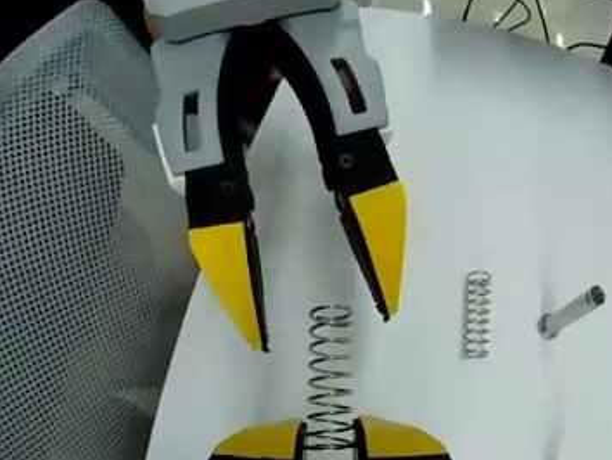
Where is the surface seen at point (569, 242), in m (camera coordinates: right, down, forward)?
(0.193, 0.005, 0.219)

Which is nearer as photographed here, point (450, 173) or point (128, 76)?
point (128, 76)

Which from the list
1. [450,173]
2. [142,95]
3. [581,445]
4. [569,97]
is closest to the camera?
[581,445]

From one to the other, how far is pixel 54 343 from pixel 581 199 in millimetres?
393

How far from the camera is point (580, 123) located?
0.282 metres

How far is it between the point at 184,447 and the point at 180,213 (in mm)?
169

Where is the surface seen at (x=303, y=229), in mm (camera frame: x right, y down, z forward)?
(-2, -1, 244)

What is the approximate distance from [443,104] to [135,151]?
0.254 m

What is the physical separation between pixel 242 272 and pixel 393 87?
10.24 inches

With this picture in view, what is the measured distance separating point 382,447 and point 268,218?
0.609 feet

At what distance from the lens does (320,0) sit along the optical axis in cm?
11.3

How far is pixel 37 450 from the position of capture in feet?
0.478

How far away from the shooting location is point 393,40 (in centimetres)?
35.8

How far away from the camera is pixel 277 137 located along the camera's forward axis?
292mm

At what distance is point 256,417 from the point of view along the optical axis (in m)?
0.184

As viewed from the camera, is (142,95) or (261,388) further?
(142,95)

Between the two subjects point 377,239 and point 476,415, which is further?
point 476,415

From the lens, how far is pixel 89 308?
0.658 feet

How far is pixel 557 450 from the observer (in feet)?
0.491

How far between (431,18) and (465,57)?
0.095 meters

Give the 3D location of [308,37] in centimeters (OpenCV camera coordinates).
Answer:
(0.1, -7.2, 12.3)

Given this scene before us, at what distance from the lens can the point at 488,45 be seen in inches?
13.84

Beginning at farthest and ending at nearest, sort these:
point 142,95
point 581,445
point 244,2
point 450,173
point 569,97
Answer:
point 569,97
point 450,173
point 142,95
point 581,445
point 244,2
